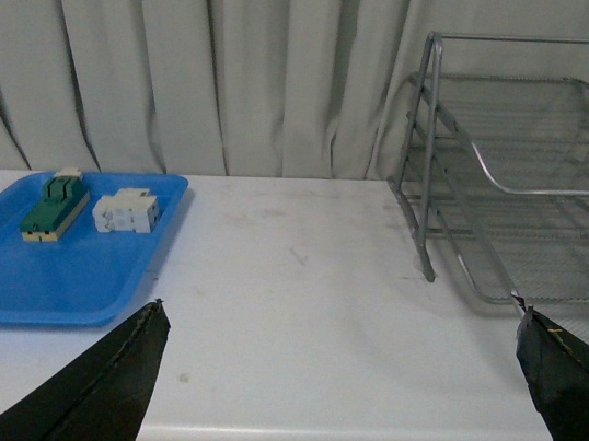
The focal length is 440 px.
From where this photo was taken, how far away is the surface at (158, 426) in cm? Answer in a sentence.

The camera's distance to the surface at (158, 426) comes out to 35.6 cm.

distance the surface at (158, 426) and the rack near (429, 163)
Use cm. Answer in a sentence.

The Euclidean distance from the surface at (158, 426) to the rack near (429, 163) measures 39.0 cm.

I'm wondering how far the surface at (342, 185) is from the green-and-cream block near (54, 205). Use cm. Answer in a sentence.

The straight-line distance between the green-and-cream block near (54, 205) and the surface at (342, 185) is 43.1 cm.

